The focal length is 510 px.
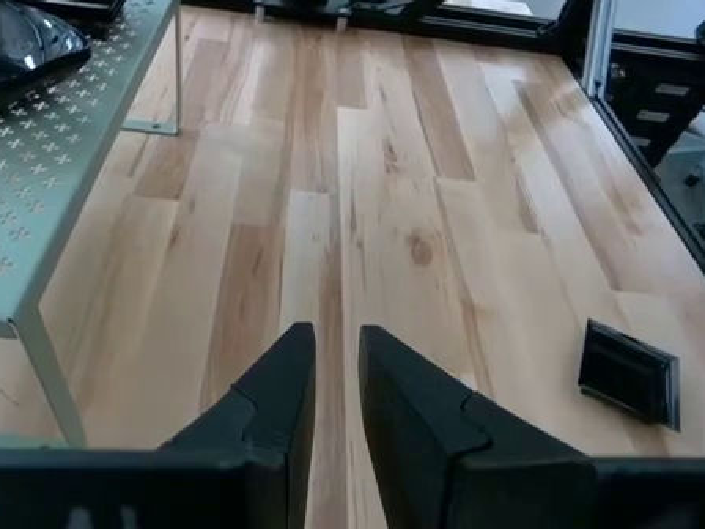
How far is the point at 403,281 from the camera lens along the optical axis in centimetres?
39.5

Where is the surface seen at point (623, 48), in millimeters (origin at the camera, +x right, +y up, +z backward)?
(372, 299, -738)

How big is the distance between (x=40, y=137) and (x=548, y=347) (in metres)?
0.34

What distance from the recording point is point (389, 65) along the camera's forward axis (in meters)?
0.63

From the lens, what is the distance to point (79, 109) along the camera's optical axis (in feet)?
0.79

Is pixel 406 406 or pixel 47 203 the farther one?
pixel 47 203

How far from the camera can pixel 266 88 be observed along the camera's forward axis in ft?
1.79

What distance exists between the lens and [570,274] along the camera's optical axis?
43.6cm

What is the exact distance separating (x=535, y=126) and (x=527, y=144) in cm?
4.1

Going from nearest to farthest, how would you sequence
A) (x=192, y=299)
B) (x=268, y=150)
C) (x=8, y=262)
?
(x=8, y=262) < (x=192, y=299) < (x=268, y=150)

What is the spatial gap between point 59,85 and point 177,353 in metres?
0.17

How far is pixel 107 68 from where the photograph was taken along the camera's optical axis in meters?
0.27

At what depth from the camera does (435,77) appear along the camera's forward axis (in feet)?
2.07

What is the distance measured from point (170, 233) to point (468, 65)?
0.47 meters

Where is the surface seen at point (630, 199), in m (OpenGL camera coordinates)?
(0.270, 0.064, -0.527)

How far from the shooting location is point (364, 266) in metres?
0.40

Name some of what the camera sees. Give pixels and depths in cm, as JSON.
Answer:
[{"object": "small square plate", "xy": [627, 370], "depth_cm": 36.8}]

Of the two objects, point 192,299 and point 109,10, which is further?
point 192,299
